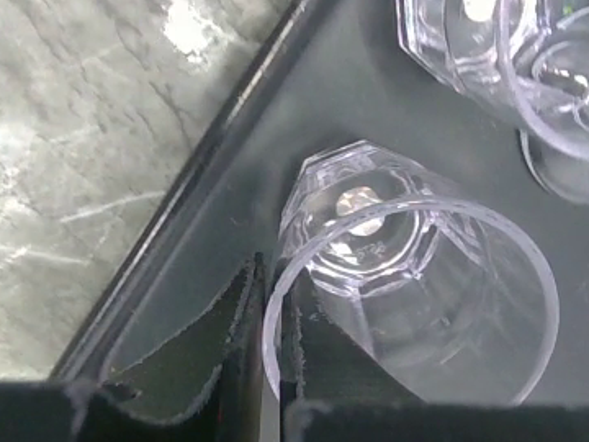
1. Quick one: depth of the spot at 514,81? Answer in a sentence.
By my estimate, the spot at 514,81 is 12.6 centimetres from the camera.
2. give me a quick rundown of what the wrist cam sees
A clear faceted cup is at the gripper's dark fingers, seen from above with its rim towards the camera. More clear drinkware is partly visible at the top right. It all sits on a dark tray, with a mottled stone-look surface off to the left.
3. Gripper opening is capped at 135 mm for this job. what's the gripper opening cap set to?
It's capped at 135 mm.
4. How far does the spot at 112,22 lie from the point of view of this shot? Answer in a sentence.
The z-distance from the camera to the spot at 112,22 is 17.0 centimetres.
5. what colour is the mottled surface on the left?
It's a greyish green with paler streaks.
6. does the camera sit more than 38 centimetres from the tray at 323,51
no
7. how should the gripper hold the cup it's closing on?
Gently, by the rim or wall
